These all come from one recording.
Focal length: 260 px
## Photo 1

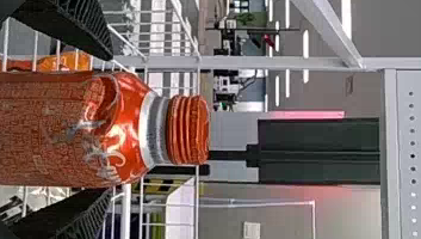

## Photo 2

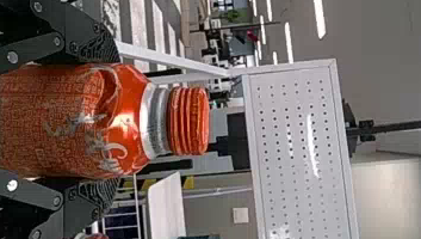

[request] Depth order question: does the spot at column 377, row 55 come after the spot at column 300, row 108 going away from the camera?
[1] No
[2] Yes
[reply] [2] Yes
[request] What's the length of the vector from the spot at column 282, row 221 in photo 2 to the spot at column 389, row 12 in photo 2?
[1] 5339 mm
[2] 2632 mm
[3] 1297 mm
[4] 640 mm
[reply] [2] 2632 mm
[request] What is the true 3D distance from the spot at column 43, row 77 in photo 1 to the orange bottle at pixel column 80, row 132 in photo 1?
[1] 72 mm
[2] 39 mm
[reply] [2] 39 mm
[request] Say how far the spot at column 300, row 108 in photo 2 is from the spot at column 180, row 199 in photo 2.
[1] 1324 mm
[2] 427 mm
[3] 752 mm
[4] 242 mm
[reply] [1] 1324 mm
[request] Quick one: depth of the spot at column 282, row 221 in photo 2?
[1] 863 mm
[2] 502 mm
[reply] [2] 502 mm
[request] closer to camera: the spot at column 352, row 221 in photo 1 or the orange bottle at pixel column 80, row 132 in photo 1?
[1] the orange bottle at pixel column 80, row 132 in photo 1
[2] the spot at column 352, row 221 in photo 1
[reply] [1] the orange bottle at pixel column 80, row 132 in photo 1
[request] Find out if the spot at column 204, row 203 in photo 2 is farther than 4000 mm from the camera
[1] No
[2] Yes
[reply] [1] No
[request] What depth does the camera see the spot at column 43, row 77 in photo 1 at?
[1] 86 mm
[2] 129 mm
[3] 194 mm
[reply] [2] 129 mm
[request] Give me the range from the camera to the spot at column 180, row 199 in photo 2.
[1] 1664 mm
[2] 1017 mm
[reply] [1] 1664 mm
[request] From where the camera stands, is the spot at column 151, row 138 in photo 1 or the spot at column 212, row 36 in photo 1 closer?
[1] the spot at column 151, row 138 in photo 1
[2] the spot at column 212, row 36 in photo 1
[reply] [1] the spot at column 151, row 138 in photo 1
